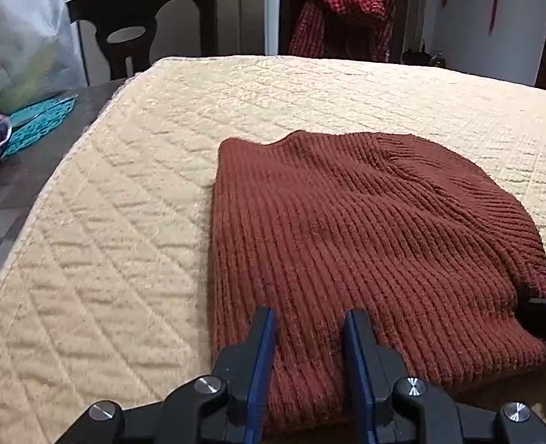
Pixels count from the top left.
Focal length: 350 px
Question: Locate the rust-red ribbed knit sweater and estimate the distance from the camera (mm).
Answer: column 357, row 235, 160 mm

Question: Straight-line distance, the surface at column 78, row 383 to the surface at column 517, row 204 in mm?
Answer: 252 mm

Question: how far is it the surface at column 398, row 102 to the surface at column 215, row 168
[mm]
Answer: 260 mm

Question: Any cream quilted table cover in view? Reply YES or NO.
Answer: YES

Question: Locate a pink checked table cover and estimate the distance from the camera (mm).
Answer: no pink checked table cover in view

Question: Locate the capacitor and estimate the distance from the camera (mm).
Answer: not in this picture

